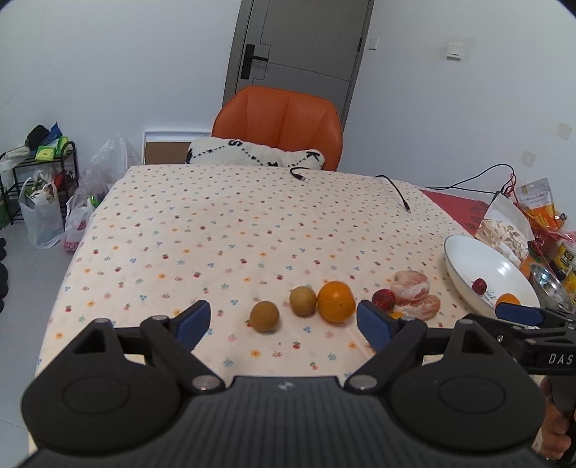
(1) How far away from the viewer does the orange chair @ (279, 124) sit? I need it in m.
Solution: 0.958 meters
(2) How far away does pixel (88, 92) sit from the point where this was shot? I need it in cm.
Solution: 113.1 centimeters
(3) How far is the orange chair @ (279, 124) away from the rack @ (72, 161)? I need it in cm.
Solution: 142.8 centimeters
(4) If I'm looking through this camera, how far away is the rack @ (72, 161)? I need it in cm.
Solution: 129.6 centimeters
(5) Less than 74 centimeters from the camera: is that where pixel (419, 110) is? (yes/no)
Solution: no
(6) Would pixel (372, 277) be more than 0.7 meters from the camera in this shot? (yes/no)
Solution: no
